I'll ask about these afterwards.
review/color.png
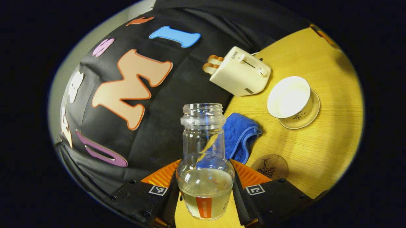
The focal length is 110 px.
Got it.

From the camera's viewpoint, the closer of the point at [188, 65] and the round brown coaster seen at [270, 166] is the round brown coaster seen at [270, 166].
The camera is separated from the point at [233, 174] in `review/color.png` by 83 mm.
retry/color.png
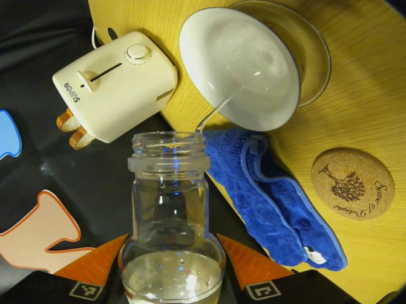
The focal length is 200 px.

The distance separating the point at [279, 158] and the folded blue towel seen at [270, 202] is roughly 83 mm.
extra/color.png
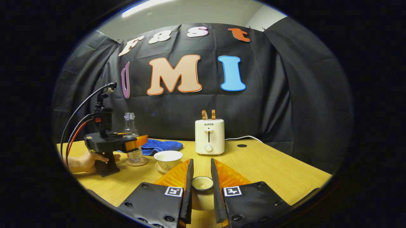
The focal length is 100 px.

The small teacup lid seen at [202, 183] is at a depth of 91 mm.
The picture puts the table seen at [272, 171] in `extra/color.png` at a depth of 204 mm.
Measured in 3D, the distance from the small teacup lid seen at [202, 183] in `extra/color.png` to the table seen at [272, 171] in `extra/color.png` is 258 mm.
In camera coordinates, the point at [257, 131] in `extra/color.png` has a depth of 613 mm.
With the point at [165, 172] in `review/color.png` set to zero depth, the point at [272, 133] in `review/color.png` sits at 131 mm.
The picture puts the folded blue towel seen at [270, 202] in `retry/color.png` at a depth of 277 mm.
